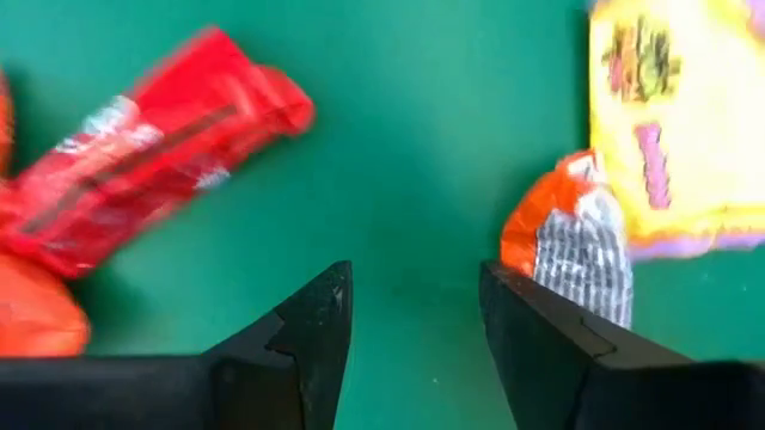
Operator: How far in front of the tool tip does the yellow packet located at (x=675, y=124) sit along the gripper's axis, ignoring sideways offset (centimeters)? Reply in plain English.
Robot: For the fingertips to be even with the yellow packet located at (x=675, y=124), the arm must advance 1.5 cm.
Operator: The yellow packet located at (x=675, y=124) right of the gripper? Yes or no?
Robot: yes
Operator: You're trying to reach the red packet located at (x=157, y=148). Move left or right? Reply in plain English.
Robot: In the photo, the red packet located at (x=157, y=148) is found to the left of the gripper.
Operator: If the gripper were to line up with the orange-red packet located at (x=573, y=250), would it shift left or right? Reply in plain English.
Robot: The lateral correction needed for the orange-red packet located at (x=573, y=250) is to the right.
